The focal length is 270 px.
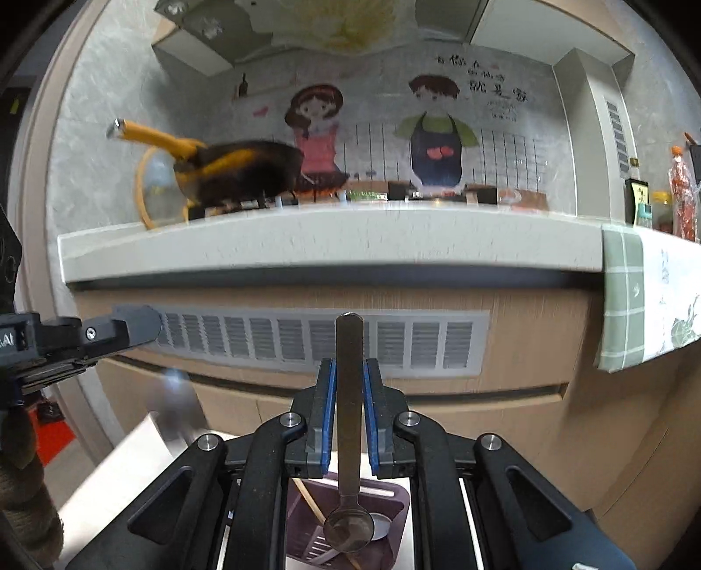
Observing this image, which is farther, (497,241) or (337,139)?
(337,139)

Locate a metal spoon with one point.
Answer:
[349, 395]

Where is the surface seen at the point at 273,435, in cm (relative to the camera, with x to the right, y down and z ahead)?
(-2.3, 4.2, 7.2)

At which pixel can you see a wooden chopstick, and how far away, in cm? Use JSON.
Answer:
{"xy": [309, 500], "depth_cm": 18.8}

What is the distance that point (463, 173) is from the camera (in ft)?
2.372

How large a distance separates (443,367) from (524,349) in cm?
10.6

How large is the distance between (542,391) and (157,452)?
600mm

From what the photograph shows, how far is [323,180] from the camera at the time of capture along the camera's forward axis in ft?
2.612

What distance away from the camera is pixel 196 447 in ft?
0.205

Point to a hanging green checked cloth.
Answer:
(644, 302)

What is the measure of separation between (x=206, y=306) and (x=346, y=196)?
2.003 feet

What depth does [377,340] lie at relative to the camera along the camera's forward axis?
0.293m

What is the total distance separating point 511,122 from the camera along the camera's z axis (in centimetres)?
63.5

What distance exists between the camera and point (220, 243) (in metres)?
0.263

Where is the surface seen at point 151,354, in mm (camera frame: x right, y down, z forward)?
(-336, 97, 361)

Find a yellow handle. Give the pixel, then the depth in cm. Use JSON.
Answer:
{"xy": [155, 137], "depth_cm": 29.8}

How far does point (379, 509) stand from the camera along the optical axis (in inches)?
7.05

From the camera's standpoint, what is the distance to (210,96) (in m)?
0.739

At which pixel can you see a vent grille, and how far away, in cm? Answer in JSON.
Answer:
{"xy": [324, 342], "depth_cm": 30.2}

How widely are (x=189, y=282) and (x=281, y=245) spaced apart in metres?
0.158

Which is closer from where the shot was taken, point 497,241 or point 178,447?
point 497,241

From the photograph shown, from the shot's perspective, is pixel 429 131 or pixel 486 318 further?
pixel 429 131

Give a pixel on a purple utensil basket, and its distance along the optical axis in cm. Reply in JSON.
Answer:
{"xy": [395, 497], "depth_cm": 17.9}
